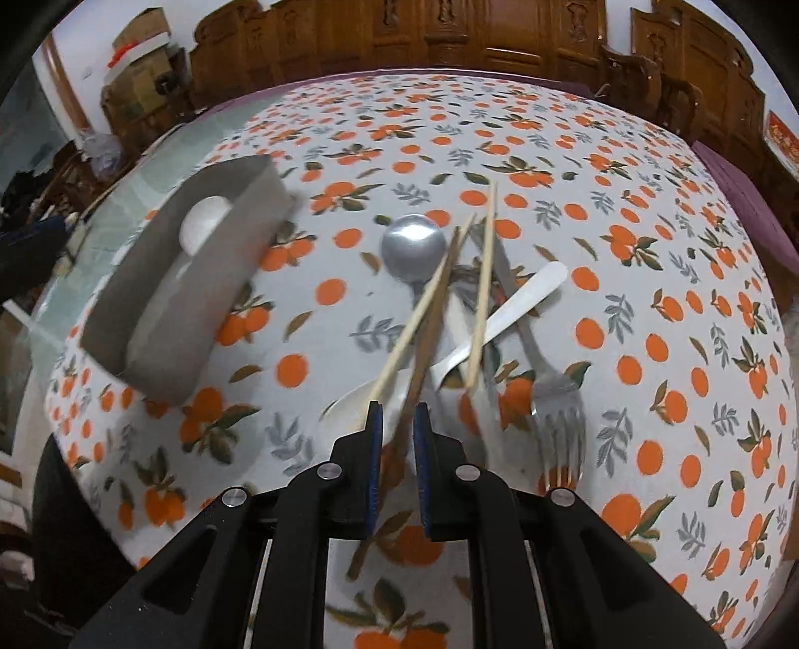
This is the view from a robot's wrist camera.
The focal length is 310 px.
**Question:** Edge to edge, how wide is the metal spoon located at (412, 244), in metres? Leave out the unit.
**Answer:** 0.040

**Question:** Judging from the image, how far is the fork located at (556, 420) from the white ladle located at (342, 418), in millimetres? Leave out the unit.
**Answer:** 105

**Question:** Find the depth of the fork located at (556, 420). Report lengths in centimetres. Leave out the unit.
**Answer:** 12.6

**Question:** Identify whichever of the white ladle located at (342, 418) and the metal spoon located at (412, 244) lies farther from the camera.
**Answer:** metal spoon

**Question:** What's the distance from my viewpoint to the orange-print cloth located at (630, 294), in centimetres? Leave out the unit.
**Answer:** 16.6

